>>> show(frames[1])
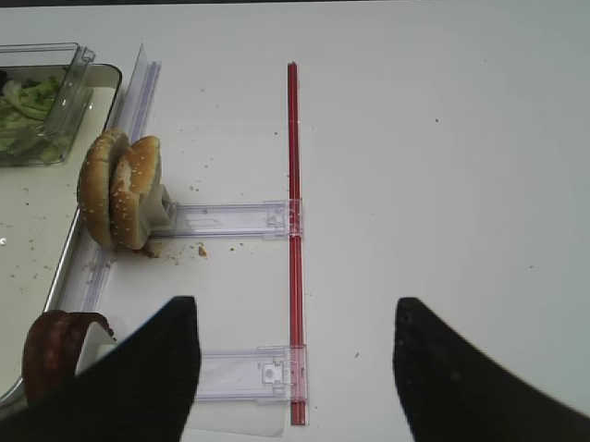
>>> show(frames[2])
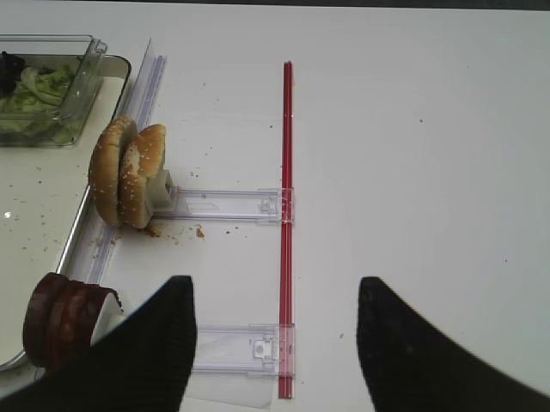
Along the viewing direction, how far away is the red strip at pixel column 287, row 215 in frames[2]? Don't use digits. forty centimetres
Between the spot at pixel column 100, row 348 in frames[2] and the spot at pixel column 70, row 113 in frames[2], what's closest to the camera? the spot at pixel column 100, row 348 in frames[2]
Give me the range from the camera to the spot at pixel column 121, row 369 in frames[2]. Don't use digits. seven centimetres
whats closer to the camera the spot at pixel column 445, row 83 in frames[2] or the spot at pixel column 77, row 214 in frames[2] the spot at pixel column 77, row 214 in frames[2]
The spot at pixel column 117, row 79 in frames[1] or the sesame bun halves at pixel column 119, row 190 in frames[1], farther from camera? the spot at pixel column 117, row 79 in frames[1]
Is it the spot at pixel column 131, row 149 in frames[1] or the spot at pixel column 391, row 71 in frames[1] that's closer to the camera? the spot at pixel column 131, row 149 in frames[1]
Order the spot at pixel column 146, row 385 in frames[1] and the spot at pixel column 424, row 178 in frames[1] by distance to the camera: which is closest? the spot at pixel column 146, row 385 in frames[1]
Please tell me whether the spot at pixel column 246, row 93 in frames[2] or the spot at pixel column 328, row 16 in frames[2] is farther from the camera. the spot at pixel column 328, row 16 in frames[2]
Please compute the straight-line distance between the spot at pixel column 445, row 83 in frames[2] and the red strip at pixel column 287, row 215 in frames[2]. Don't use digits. twenty-eight centimetres
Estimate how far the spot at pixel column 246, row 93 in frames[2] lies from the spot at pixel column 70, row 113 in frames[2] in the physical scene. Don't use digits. nineteen centimetres
